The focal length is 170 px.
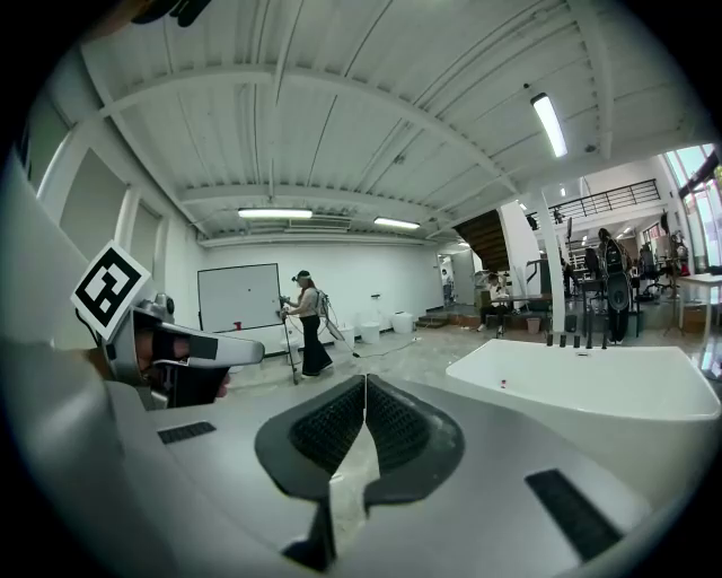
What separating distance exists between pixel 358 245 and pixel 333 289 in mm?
1342

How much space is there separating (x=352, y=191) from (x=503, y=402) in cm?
324.2

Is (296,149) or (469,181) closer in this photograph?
(296,149)

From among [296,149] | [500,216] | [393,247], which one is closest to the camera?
[296,149]

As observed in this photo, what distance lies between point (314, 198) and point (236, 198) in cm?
117.6

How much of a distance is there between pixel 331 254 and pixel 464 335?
3.524 m

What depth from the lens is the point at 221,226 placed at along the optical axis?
9.467 feet

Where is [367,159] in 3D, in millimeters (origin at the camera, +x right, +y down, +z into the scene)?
(35, -1832, 2012)

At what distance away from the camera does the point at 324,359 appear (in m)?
2.492

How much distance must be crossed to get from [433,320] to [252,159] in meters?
5.157

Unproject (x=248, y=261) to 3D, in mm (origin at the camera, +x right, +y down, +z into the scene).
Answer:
(-2473, -666, 3216)

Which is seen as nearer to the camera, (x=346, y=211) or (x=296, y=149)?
(x=296, y=149)

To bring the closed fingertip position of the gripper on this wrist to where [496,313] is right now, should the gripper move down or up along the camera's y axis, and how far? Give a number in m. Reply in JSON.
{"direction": "down", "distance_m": 0.397}

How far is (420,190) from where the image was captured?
2854 millimetres

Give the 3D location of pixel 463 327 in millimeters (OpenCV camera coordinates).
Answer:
(2424, 873, 3834)

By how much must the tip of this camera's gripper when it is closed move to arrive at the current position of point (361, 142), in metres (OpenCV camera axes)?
(-0.031, -1.882, 1.589)

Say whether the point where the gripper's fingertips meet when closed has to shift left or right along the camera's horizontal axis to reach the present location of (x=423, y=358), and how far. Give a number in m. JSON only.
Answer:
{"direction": "right", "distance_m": 0.944}

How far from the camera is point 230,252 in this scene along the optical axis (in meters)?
3.057

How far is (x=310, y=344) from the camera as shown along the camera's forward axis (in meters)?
2.363

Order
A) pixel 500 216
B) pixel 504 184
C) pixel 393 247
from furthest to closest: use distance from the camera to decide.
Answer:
pixel 393 247 > pixel 500 216 > pixel 504 184

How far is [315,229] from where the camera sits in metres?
3.405

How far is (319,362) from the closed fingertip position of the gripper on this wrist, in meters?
2.614

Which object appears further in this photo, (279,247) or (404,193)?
(279,247)

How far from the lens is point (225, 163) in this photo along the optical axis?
4.876 ft

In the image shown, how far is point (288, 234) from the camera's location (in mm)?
3236

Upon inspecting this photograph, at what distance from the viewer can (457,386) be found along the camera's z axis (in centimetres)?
85.1

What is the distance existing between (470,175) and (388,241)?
2500 mm
